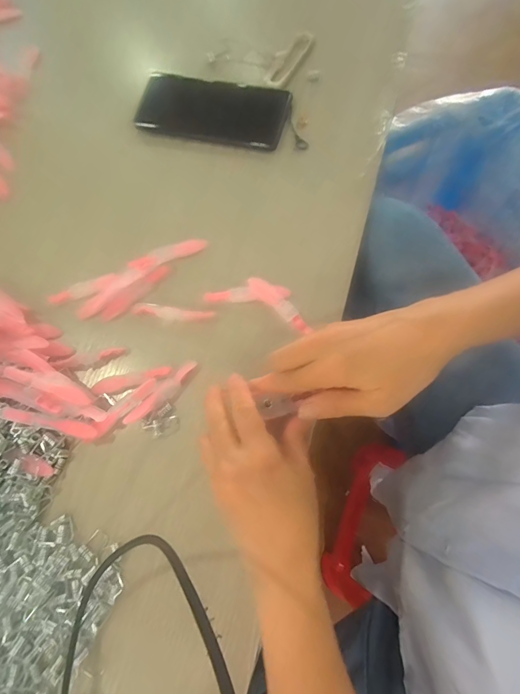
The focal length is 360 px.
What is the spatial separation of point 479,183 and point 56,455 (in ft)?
3.542

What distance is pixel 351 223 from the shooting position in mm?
354

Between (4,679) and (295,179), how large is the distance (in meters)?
0.497

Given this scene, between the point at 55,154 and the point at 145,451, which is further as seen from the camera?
the point at 55,154

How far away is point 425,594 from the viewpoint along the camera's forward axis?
10.60 inches

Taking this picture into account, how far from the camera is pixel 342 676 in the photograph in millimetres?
216

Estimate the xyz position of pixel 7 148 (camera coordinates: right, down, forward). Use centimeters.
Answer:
(-28.7, -22.4, 41.9)

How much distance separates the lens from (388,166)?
911mm

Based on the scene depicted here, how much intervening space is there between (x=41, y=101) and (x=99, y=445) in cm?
41.2

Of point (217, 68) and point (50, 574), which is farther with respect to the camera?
point (217, 68)

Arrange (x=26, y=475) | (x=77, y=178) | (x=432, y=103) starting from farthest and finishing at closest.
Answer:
(x=432, y=103) > (x=77, y=178) > (x=26, y=475)

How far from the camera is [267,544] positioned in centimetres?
22.9

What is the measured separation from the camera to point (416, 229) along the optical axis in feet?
1.201

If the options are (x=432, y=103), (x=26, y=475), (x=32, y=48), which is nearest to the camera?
(x=26, y=475)

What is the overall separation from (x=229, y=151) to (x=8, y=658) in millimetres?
492

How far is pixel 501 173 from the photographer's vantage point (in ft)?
2.929

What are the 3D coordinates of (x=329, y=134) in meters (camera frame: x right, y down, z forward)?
(0.073, -0.223, 0.398)

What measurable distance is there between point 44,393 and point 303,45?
0.449 meters

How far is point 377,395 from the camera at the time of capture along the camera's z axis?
241 millimetres

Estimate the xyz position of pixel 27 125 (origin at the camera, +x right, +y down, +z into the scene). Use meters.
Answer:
(-0.268, -0.254, 0.427)

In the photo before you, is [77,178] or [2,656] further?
[77,178]

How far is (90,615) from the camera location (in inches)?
10.59
